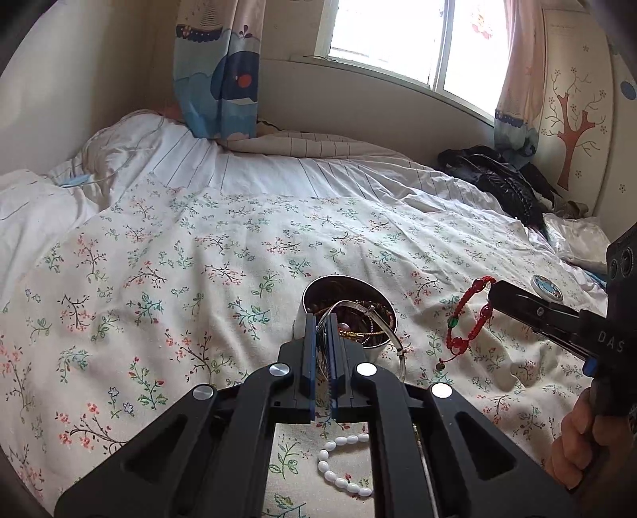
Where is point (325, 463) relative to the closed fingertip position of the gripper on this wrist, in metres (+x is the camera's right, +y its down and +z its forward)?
(0.007, 0.119, 0.007)

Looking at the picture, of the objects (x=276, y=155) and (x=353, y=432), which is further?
(x=276, y=155)

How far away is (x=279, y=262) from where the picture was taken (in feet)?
1.10

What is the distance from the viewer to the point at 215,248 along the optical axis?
344 millimetres

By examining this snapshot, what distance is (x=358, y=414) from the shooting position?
0.07m

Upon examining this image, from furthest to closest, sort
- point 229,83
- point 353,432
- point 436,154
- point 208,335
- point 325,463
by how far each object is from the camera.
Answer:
point 436,154 → point 229,83 → point 208,335 → point 353,432 → point 325,463

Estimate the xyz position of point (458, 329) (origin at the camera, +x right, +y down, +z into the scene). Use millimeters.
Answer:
(180, 88, 265)

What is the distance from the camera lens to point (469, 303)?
0.30 m

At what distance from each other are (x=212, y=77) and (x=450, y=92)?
4.137 feet

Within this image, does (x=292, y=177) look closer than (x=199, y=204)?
No

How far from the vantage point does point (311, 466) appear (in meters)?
0.14

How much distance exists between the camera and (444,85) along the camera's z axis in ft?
3.27

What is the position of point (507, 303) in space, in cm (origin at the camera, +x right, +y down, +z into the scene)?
(12.7, 2.9, 12.5)

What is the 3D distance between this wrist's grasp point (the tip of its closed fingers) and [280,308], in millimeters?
147

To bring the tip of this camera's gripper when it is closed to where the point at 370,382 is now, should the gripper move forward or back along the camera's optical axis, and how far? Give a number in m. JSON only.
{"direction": "back", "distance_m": 0.059}

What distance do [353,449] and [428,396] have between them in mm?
143

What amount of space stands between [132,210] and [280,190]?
36.1 centimetres

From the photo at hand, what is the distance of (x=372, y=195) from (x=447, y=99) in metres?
0.89

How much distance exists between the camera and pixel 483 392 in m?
0.20

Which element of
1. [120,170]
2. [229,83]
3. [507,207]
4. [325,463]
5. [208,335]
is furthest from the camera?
[507,207]

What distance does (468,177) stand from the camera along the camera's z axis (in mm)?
843

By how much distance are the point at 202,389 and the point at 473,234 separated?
0.68 meters

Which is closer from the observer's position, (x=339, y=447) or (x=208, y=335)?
(x=339, y=447)

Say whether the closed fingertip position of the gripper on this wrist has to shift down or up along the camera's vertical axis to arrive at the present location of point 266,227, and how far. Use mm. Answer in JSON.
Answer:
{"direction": "up", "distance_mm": 88}

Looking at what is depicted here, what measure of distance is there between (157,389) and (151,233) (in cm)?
29.2

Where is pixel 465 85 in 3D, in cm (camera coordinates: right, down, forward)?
(89.7, -105.0, 98.9)

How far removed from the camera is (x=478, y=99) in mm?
1039
